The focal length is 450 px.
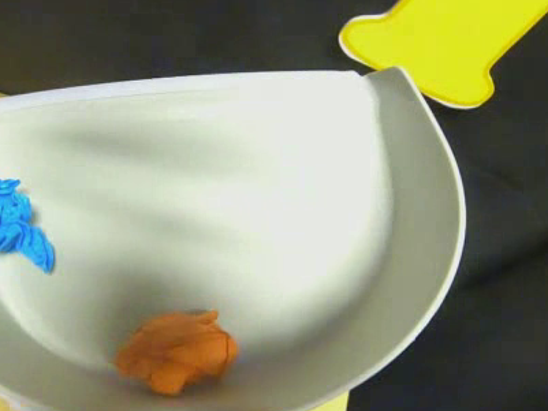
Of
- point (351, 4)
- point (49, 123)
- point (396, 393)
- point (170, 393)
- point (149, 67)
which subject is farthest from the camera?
point (396, 393)

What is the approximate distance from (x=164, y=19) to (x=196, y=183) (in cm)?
25.3

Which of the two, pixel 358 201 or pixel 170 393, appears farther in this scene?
pixel 358 201

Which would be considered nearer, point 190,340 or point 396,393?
point 190,340

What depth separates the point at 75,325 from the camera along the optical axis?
149mm

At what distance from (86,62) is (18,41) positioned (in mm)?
84

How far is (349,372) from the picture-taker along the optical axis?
12.0 cm

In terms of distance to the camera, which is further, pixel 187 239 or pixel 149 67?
pixel 149 67

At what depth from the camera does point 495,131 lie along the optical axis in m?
0.393

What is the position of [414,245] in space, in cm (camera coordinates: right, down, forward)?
(5.2, 1.6, 15.3)

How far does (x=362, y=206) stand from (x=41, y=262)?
13.4cm

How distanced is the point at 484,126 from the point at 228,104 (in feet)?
1.024

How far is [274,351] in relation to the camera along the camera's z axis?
0.150 meters

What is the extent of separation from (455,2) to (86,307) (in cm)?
33.4

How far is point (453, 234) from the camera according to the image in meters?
0.133

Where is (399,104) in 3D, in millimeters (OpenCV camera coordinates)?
(56, -49, 181)

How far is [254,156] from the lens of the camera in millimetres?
182

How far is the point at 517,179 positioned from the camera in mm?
442

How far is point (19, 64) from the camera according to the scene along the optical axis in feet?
1.349

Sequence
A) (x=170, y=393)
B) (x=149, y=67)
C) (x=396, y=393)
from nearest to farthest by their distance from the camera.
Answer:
(x=170, y=393)
(x=149, y=67)
(x=396, y=393)

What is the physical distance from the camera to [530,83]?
328 mm

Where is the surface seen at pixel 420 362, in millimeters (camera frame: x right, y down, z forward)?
(252, 284, 650)

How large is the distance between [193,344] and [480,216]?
18.74 inches
